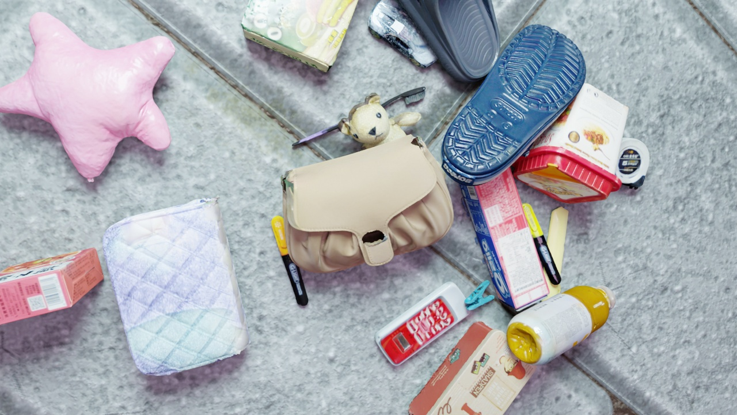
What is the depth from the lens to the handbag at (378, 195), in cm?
62.4
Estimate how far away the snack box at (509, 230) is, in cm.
70.7
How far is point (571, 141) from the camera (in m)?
0.629
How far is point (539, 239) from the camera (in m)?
0.728
